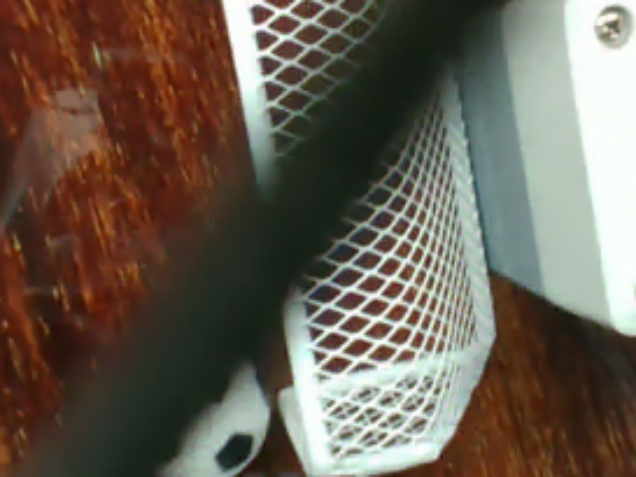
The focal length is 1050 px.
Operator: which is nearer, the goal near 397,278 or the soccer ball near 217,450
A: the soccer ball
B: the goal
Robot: B
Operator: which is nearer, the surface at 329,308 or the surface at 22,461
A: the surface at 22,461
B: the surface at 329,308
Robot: B
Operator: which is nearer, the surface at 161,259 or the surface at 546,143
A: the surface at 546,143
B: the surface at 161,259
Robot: A
